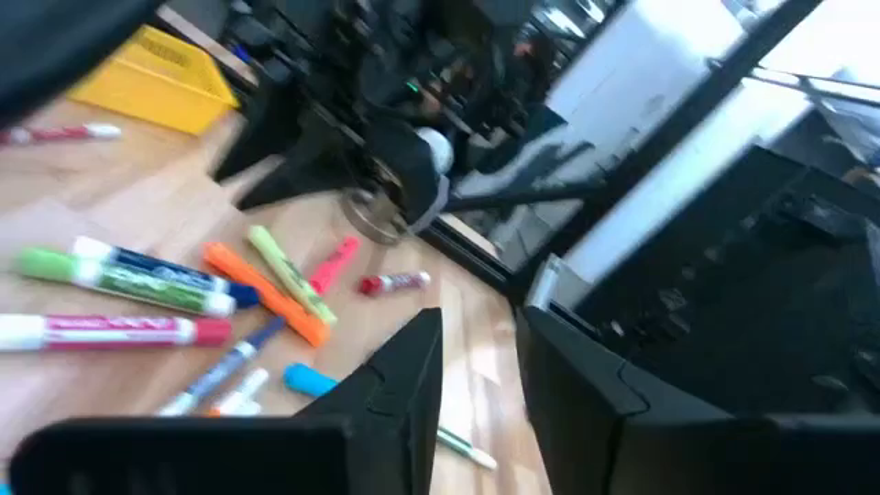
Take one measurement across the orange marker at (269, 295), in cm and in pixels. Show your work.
Physical size ≈ 12.4 cm
Endpoints: (205, 246), (325, 339)
Apparent size = √((325 − 205)² + (339 − 246)²) = 152 px
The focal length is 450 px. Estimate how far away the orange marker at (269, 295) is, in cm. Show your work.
Depth = focal length × physical size ÷ apparent size = 450 × 12.4 ÷ 152 = 36.7 cm
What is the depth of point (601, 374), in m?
0.071
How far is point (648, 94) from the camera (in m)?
3.645
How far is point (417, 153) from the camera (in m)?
0.247
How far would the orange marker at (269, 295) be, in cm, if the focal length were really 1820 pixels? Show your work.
Depth = focal length × physical size ÷ apparent size = 1820 × 12.4 ÷ 152 = 148.5 cm
